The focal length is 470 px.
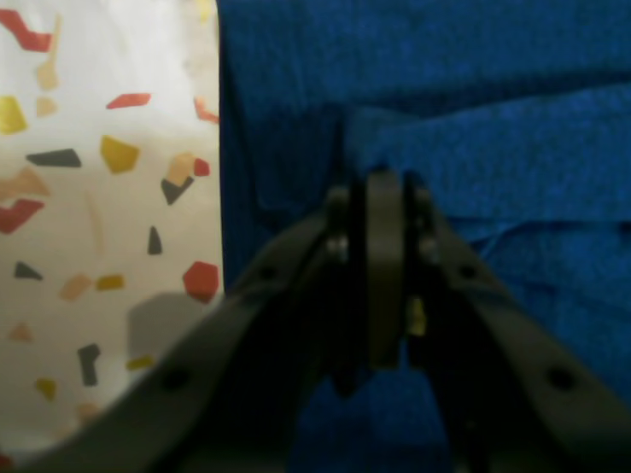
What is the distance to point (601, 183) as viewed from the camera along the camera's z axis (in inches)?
5.19

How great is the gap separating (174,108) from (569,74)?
12.8cm

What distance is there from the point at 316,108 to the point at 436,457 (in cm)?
12.2

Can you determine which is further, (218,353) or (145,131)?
(145,131)

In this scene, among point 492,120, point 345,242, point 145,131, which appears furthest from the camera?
point 145,131

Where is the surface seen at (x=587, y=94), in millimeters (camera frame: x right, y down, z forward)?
(83, -43, 131)

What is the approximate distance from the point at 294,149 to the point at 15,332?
0.379 ft

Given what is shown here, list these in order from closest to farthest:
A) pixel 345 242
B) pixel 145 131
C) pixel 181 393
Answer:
pixel 181 393 < pixel 345 242 < pixel 145 131

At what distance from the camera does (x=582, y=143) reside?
130mm

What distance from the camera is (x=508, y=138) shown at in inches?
5.17

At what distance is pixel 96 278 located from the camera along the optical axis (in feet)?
0.562

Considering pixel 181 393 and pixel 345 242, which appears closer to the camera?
pixel 181 393

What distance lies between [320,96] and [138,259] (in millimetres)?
84

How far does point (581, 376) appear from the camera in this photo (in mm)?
60

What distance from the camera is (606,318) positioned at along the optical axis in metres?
0.144

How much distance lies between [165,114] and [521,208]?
0.393 feet

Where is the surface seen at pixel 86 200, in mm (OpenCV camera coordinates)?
(-77, -13, 168)

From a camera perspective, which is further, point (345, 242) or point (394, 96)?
point (394, 96)

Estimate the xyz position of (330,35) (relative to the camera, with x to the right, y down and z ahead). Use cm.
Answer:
(0.5, -6.2, 14.1)

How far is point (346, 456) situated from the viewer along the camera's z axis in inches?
6.23

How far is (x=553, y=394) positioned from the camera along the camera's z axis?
0.187 ft

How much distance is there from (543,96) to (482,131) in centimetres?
2.5

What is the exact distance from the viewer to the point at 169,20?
15.7 cm
